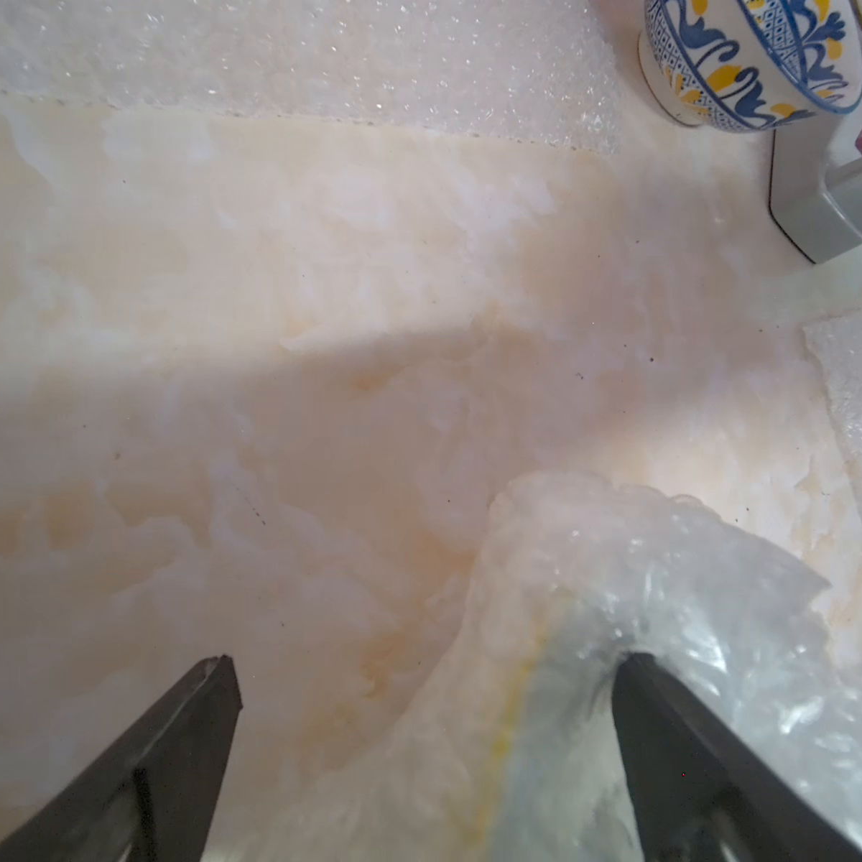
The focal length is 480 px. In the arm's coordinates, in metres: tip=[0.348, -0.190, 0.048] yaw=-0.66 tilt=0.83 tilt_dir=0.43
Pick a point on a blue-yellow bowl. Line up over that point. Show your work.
Blue-yellow bowl: at (749, 60)
Spot straight below the gripper: (362, 659)
Gap right in the image ≈ 0.134 m
Gap up in the image ≈ 0.198 m
Image right, in the arm's axes = (cos(yaw), sin(yaw)) = (cos(-0.66), sin(-0.66)) = (0.790, -0.613)
Image up, in the arm's axes = (-sin(yaw), cos(yaw)) = (0.613, 0.790)
Move = gap right × image right + gap up × image up = 0.134 × (0.790, -0.613) + 0.198 × (0.613, 0.790) = (0.227, 0.074) m
New position = tip + move = (0.348, -0.190) + (0.227, 0.074) = (0.575, -0.116) m
Distance to move = √(0.227² + 0.074²) = 0.239 m
Already lined up (within 0.02 m)? 0.239 ≥ 0.02, so no
